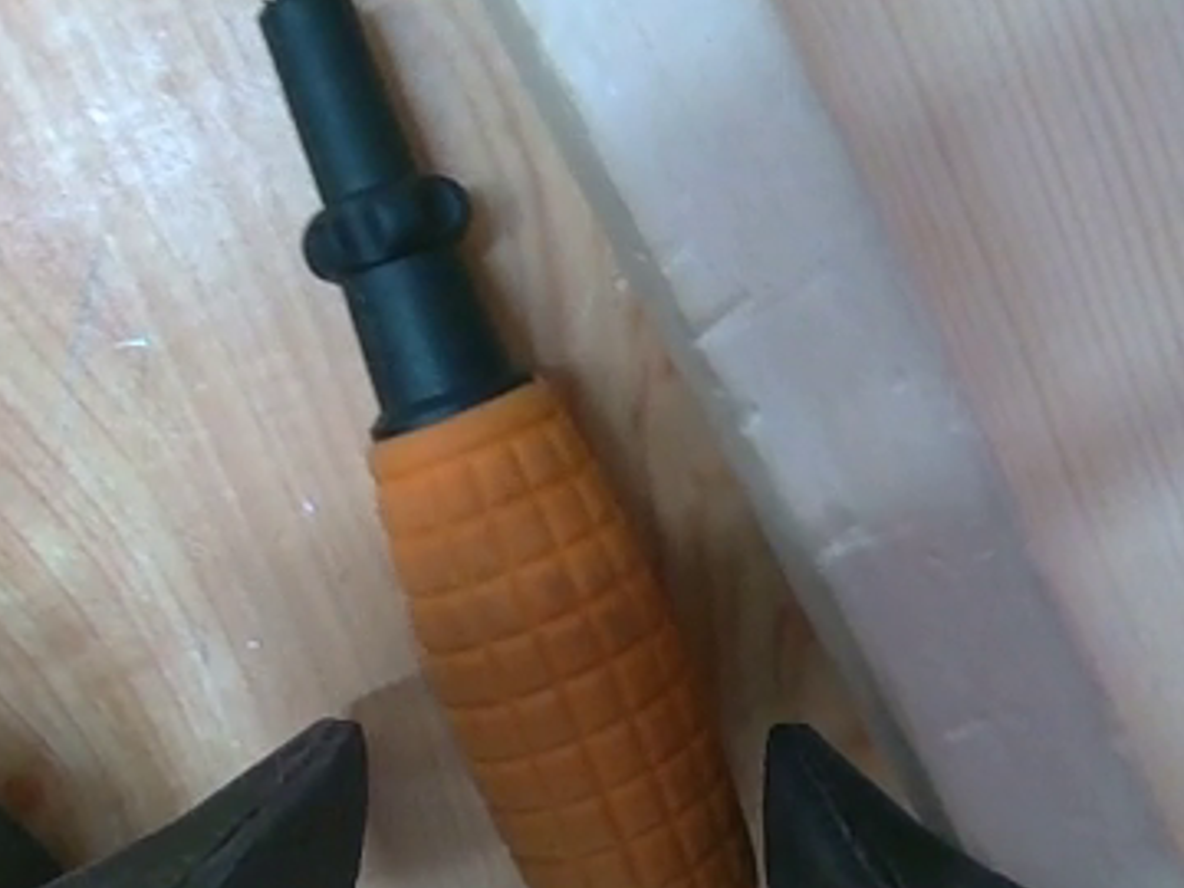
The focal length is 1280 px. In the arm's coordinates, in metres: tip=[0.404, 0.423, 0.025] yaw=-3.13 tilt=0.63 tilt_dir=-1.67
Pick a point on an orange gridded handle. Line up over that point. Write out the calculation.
Orange gridded handle: at (554, 662)
Where the gripper would land: (560, 754)
Error right in the picture ≈ -0.001 m
Error up in the picture ≈ 0.017 m
Picture right, in the arm's axes = (cos(yaw), sin(yaw)) = (cos(-3.13), sin(-3.13)) = (-1.000, -0.012)
Picture up, in the arm's axes = (-sin(yaw), cos(yaw)) = (0.012, -1.000)
Move = error right * picture right + error up * picture up = -0.001 * (-1.000, -0.012) + 0.017 * (0.012, -1.000) = (0.001, -0.017) m
Goal = tip + move = (0.404, 0.423) + (0.001, -0.017) = (0.405, 0.406) m
Length of the move = sqrt(0.001^2 + (-0.017)^2) = 0.017 m
Lined up before moving (within 0.02 m)? 0.017 < 0.02, so yes
